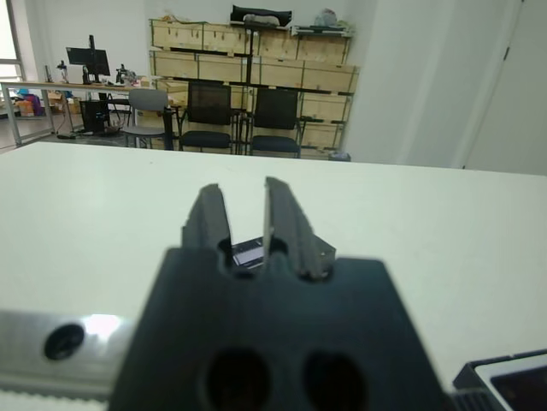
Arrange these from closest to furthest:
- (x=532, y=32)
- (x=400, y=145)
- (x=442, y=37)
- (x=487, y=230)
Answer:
(x=487, y=230)
(x=532, y=32)
(x=442, y=37)
(x=400, y=145)

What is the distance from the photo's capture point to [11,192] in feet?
1.151

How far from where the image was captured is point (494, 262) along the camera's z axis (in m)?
0.286

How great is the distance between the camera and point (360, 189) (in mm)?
464

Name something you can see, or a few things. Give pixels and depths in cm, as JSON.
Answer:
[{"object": "lid", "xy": [249, 250], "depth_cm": 23.1}]

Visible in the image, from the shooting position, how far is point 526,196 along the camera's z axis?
0.506 metres

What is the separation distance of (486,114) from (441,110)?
0.316m

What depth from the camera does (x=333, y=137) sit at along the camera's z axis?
2.748 meters

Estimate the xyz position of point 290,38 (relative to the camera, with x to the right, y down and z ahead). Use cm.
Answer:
(29.1, -167.8, 249.6)

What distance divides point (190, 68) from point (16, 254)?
283.1 centimetres

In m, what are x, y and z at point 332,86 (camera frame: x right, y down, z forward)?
(0.730, -1.232, 2.582)

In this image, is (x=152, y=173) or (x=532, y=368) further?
(x=152, y=173)

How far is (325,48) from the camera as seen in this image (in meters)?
2.535

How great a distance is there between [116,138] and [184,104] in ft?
3.174

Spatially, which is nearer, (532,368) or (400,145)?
(532,368)

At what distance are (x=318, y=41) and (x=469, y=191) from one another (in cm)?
259.0

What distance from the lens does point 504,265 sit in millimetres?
282

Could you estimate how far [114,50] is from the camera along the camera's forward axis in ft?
9.169
